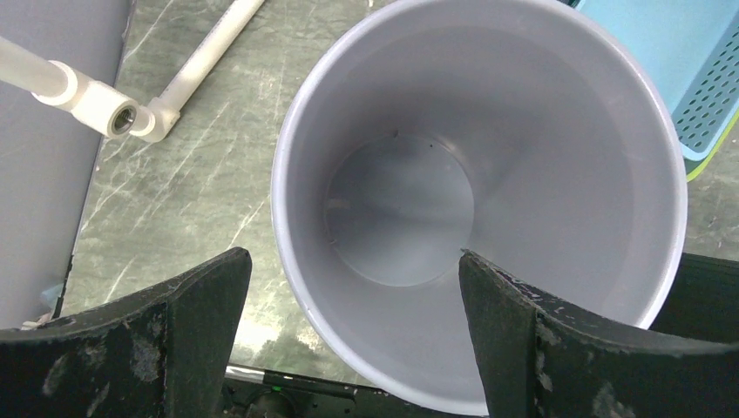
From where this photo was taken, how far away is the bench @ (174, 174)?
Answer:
Approx. 45.7 cm
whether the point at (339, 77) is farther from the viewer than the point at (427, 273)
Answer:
No
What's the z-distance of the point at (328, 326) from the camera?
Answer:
Approx. 19.6 cm
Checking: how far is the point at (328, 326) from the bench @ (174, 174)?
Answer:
Approx. 35.4 cm
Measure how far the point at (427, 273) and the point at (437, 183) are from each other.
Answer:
Approx. 11.9 cm
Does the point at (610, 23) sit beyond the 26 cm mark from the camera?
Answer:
Yes
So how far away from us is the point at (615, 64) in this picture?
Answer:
Approx. 23.1 cm
